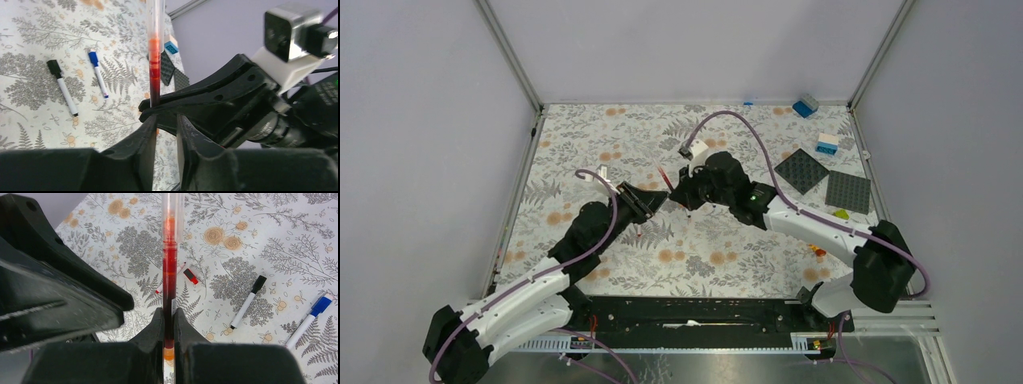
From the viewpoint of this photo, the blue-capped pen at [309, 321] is 25.9 cm away.
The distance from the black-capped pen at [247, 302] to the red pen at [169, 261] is 22.7 cm.
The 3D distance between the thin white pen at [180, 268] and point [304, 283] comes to 21.4 cm.
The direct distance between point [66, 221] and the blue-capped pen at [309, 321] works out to 62.9 cm.
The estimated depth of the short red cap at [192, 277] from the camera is 33.1 cm.
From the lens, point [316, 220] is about 29.4 cm away.
